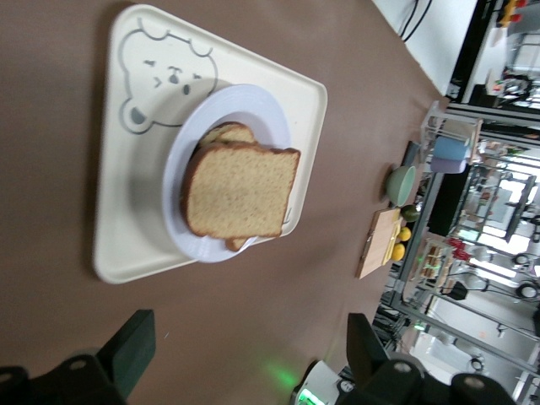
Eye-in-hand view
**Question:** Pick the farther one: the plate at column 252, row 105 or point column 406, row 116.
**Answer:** Point column 406, row 116

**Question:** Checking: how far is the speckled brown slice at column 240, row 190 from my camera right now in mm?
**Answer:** About 365 mm

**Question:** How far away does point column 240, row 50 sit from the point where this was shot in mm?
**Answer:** About 378 mm

